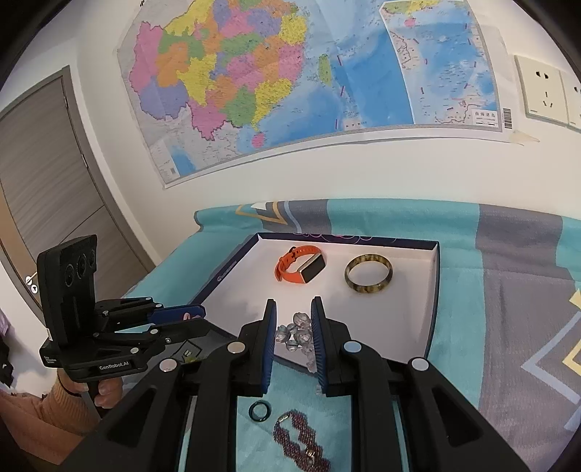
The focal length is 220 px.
Prompt: What depth does the camera see the spot at column 341, row 101 at, in inches? Digits only.
Response: 10.4

Prompt: What depth does the camera see the spot at column 462, row 162 at, in inches? Digits only.
Response: 8.7

Prompt: What depth does the camera see the spot at column 296, row 432 at, in inches? Digits only.
Response: 5.8

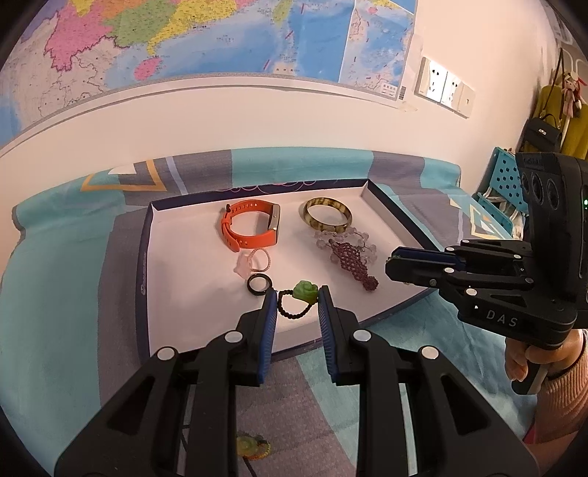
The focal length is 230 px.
Prompt: What depth does the camera see the spot at column 259, row 242 at, in inches? Digits only.
Response: 8.5

Prompt: What depth does the camera see the spot at column 241, row 339 at, in inches? Digits only.
Response: 3.1

Prompt: What depth does the camera see the spot at column 260, row 321 at, in inches? Digits only.
Response: 3.6

